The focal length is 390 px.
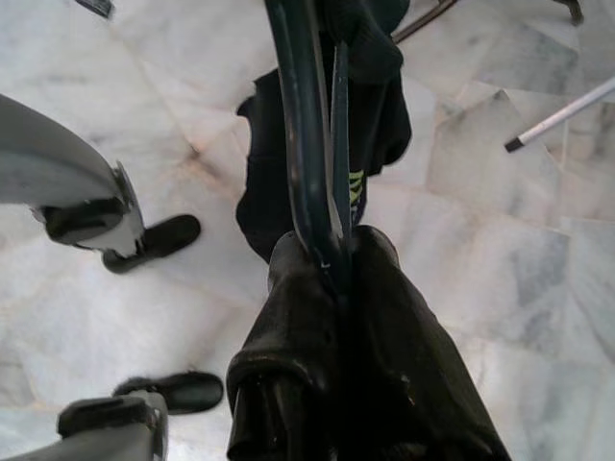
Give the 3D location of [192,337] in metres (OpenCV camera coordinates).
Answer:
(-0.216, 0.206, 0.720)

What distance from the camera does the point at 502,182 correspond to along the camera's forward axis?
87.2 centimetres

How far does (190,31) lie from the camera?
2.983 ft

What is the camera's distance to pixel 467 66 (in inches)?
36.96

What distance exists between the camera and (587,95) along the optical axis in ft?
2.560

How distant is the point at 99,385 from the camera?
68.7 centimetres

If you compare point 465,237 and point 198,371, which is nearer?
point 198,371

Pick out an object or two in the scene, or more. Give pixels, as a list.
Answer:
- dark hanger [301,144]

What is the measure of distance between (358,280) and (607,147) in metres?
1.115

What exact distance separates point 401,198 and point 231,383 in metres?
0.815

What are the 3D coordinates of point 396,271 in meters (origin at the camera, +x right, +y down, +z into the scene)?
(0.017, 0.009, 0.074)

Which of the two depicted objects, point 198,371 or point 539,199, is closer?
point 198,371

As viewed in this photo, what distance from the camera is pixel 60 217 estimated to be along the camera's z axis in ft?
1.235

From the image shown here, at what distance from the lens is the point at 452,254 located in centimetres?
81.8

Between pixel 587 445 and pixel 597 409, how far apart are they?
0.230 feet

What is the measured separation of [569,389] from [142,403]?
799 millimetres

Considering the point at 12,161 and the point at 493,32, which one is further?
the point at 493,32

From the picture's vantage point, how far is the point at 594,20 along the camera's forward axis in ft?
3.263
